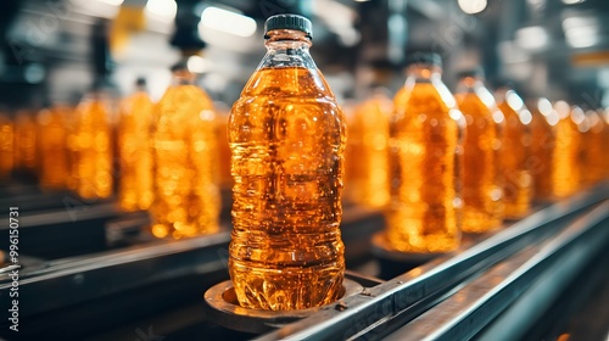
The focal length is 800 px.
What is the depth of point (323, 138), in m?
0.577
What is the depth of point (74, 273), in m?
0.626
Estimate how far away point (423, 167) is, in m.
0.816
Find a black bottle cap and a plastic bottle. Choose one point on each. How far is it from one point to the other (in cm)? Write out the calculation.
Black bottle cap: at (289, 23), depth ≈ 54.3 cm
Plastic bottle: at (286, 178), depth ≈ 57.0 cm
Gap in the image plane ≈ 10.5 cm
Depth gap = 57.0 - 54.3 = 2.7 cm
Distance = sqrt(gap in the image plane^2 + depth gap^2) = sqrt(10.5^2 + 2.7^2) = 10.8 cm
